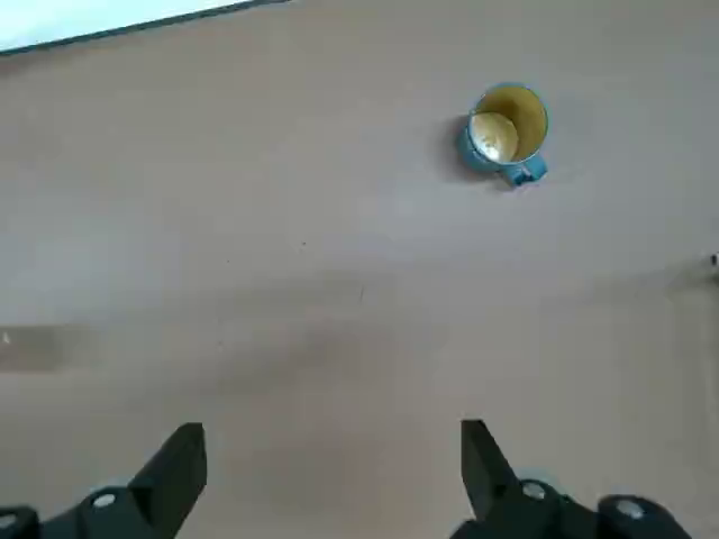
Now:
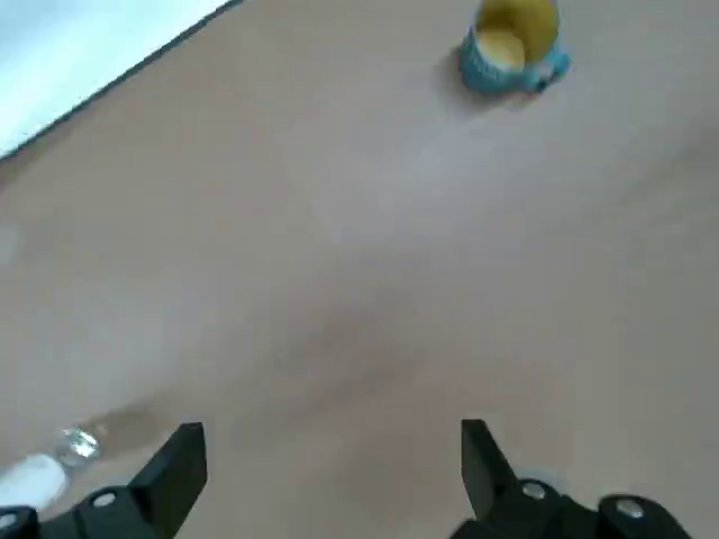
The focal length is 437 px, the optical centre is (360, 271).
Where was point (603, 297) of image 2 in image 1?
[510, 385]
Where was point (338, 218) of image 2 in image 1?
[302, 228]
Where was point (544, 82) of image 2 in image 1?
[524, 179]
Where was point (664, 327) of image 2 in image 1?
[552, 431]
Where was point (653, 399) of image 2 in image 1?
hidden
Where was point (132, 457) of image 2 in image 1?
[28, 377]
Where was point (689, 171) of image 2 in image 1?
[619, 303]
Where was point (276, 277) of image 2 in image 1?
[227, 261]
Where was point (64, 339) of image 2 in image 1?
[6, 243]
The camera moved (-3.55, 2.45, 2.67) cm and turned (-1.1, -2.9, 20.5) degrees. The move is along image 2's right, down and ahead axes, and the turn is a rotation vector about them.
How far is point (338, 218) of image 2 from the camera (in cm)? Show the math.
Same point in image 1: (302, 228)
Lens distortion: small
With the camera's turn undone = (302, 228) rotated by (1.1, 2.9, -20.5) degrees = (311, 239)
Disparity in x = 311 - 338 = -27 px
Pixels from centre = 311 - 360 = -49 px
Depth = (focal length · move right - pixels from centre · move ahead) / disparity = (437 · (-3.55) - (-49) · 2.67) / (-27) = (-1551.35 - (-130.83)) / (-27) = -1420.52 / (-27) = 52.6 cm
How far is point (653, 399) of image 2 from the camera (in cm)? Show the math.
Same point in image 1: hidden, so can't triangulate
Estimated depth ≈ 52.4 cm
